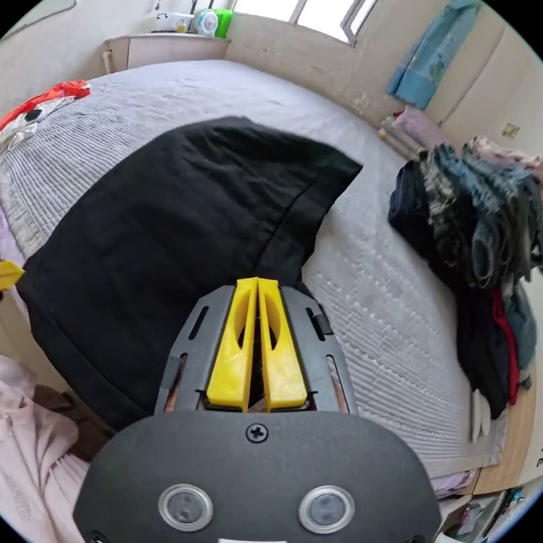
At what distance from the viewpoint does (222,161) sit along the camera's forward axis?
22.3 cm

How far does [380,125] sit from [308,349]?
6.450ft

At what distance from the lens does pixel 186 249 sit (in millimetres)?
161

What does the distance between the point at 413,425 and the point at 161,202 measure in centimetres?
44.3

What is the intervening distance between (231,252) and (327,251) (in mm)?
170

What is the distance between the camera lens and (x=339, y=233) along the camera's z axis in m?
0.33

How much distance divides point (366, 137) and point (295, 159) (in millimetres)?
988

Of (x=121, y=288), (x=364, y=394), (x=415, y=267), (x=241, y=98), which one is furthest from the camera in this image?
(x=241, y=98)

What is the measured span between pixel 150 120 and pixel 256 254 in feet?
1.49

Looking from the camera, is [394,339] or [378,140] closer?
[394,339]

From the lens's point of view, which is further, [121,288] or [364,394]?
[364,394]

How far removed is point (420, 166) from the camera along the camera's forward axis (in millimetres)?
464

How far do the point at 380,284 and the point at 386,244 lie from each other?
4.74 inches

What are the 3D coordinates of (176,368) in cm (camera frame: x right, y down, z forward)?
(-3.4, 3.5, 6.2)

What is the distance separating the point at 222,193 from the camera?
201mm

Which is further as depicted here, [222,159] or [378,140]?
[378,140]

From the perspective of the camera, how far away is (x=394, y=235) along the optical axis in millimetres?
414

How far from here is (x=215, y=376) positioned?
62 millimetres

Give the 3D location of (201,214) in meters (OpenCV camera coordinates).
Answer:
(-0.066, -0.055, 0.178)

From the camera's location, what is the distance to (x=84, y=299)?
116mm

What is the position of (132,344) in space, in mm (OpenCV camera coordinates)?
(-101, 53, 117)

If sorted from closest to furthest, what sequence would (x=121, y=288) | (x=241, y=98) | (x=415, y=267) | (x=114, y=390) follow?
1. (x=114, y=390)
2. (x=121, y=288)
3. (x=415, y=267)
4. (x=241, y=98)

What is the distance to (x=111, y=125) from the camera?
0.923 feet
